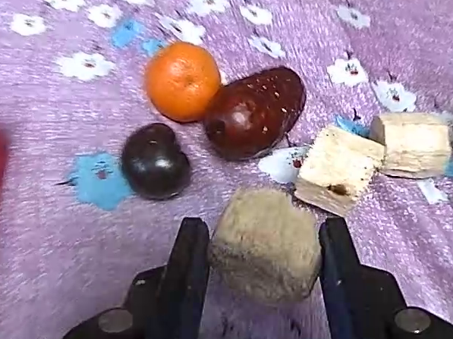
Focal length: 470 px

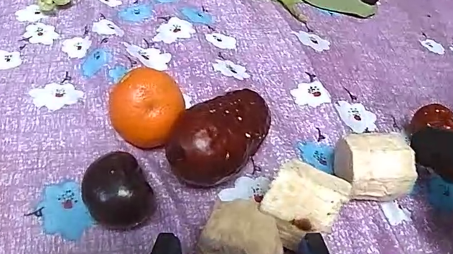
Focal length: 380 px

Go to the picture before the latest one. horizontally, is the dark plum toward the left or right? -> Left
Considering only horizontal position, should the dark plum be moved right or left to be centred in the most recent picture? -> Right
